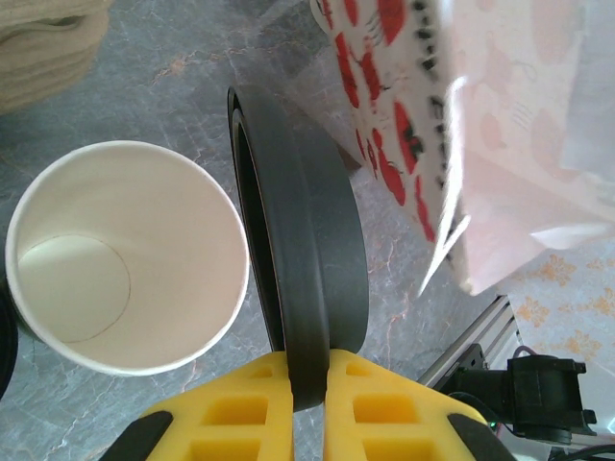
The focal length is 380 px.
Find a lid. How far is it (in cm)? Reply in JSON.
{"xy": [302, 223], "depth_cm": 7.1}
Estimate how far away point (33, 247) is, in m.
0.198
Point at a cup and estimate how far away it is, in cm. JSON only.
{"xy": [127, 247], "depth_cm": 22.1}
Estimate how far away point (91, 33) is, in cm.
17.0
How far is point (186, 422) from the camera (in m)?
0.061
